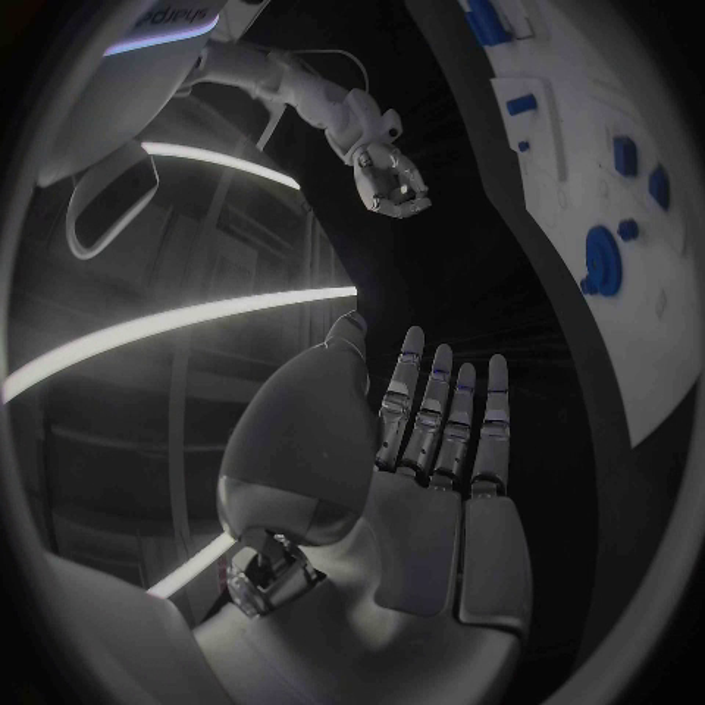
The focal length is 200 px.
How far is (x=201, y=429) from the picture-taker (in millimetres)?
1645

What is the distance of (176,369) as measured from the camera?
1.493 meters

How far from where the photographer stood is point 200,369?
5.750ft

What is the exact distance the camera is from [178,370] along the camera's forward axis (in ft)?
4.926

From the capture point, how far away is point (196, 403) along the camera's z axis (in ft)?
5.369

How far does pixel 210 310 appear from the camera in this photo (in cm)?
129.7

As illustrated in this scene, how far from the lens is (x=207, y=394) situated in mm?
1768

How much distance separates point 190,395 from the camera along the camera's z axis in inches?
62.71

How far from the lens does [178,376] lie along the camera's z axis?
149.6 centimetres
